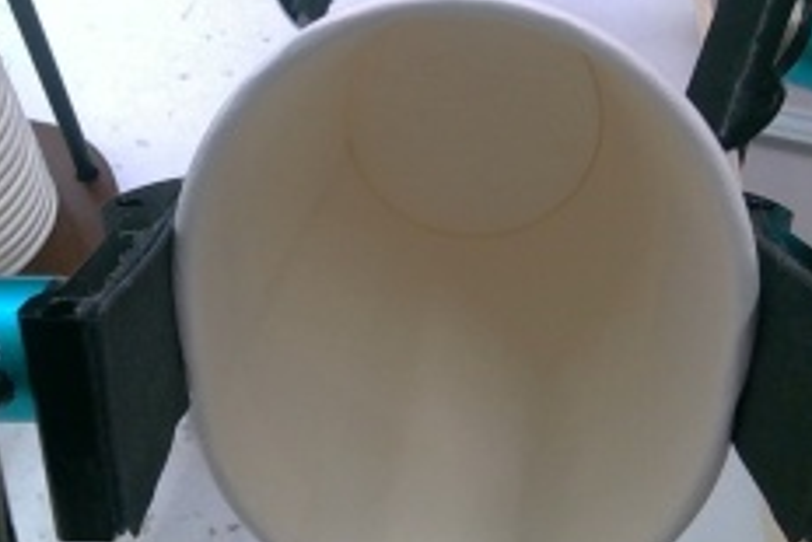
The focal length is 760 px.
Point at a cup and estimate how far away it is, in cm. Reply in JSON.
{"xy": [467, 330], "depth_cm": 12.9}
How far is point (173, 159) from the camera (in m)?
0.300
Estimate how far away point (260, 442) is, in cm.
9.7
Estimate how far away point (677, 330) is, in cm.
9.1
